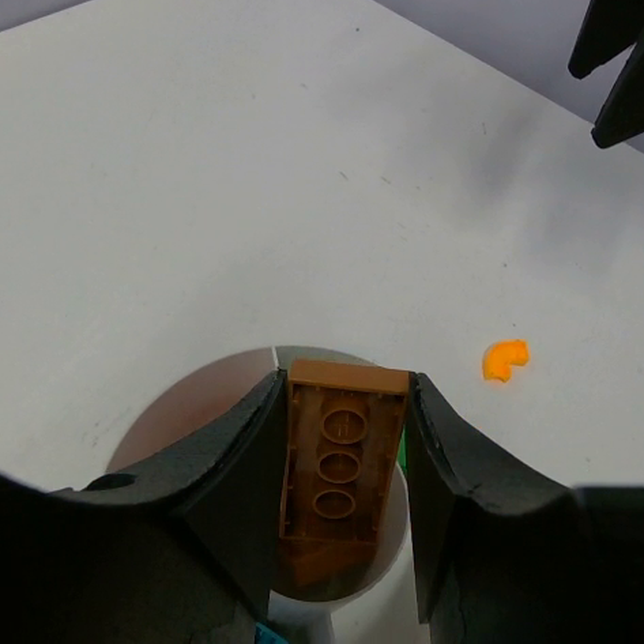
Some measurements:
* **gap fingertips the brown-orange flat brick at [338, 467] (inches):** 1.0
